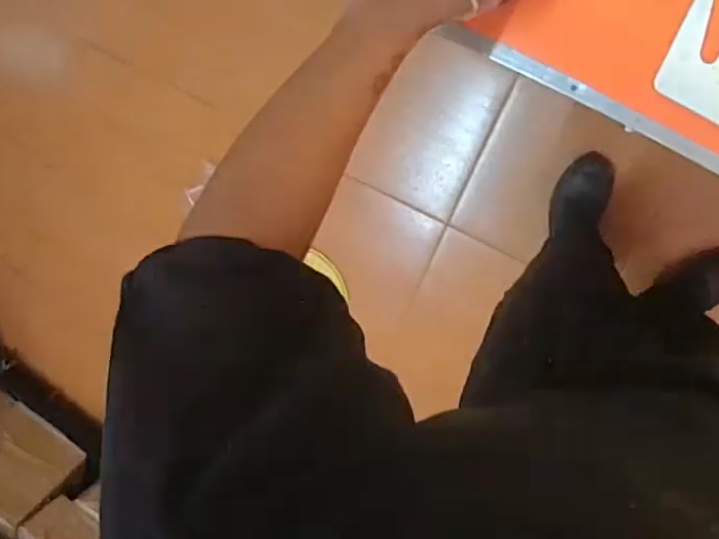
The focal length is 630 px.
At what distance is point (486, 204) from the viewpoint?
1.401 metres

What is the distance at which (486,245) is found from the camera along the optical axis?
142.5 cm

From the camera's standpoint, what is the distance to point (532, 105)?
1312mm

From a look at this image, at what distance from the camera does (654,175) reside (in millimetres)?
1237

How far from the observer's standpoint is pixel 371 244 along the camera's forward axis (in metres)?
1.515

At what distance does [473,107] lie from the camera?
1.356m

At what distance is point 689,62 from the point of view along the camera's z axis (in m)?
0.459

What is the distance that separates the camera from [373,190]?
1.479 meters
